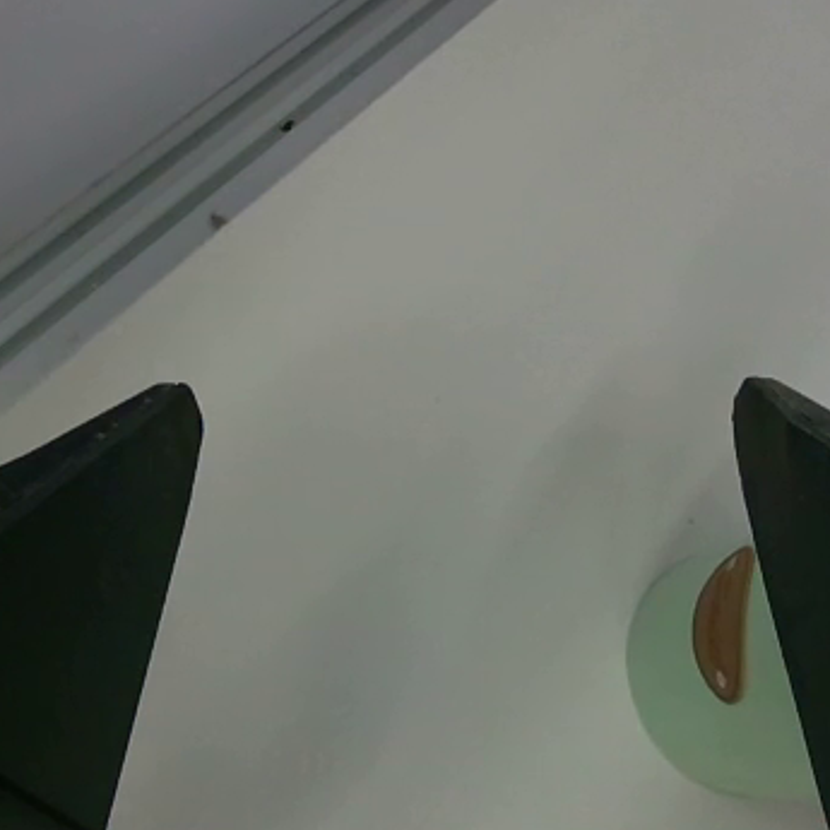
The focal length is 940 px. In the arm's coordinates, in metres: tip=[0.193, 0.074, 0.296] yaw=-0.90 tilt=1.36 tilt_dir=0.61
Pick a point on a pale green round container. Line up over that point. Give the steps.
Pale green round container: pixel (742, 747)
Spot straight below the gripper: (292, 631)
Gap right in the picture ≈ 0.160 m
Gap up in the picture ≈ -0.044 m
Picture right, in the arm's axes = (cos(yaw), sin(yaw)) = (cos(-0.90), sin(-0.90)) = (0.622, -0.783)
Picture up, in the arm's axes = (-sin(yaw), cos(yaw)) = (0.783, 0.622)
Move = gap right × picture right + gap up × picture up = 0.160 × (0.622, -0.783) + (-0.044) × (0.783, 0.622) = (0.065, -0.153) m
New position = tip + move = (0.193, 0.074) + (0.065, -0.153) = (0.258, -0.079) m
Length of the move = √(0.065² + (-0.153)²) = 0.166 m
Lined up already (within 0.02 m)? 0.166 ≥ 0.02, so no
